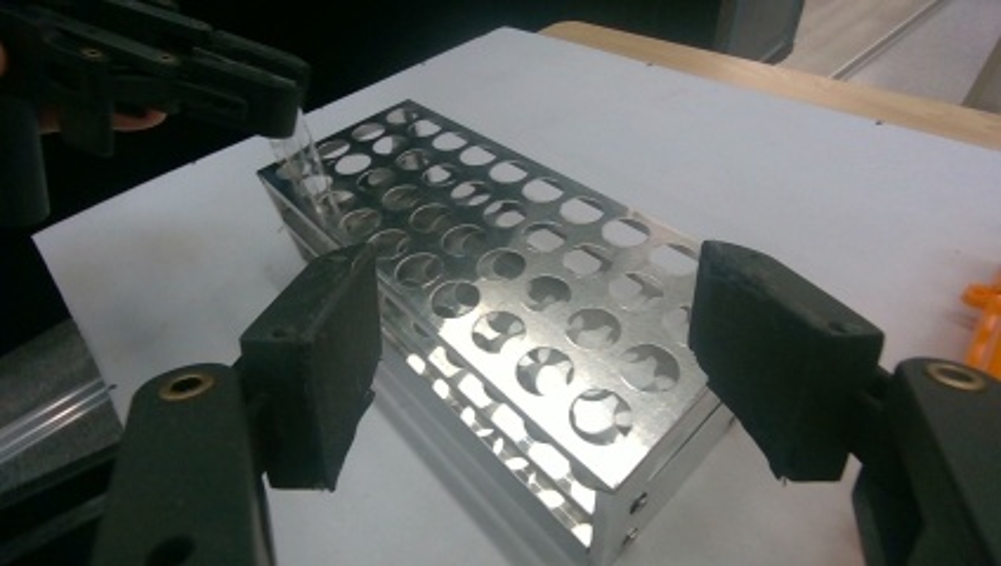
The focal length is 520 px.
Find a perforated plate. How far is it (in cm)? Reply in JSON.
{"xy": [537, 277], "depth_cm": 19.4}
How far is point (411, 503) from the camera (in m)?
0.21
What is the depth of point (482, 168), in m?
0.25
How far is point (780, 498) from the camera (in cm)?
19.9
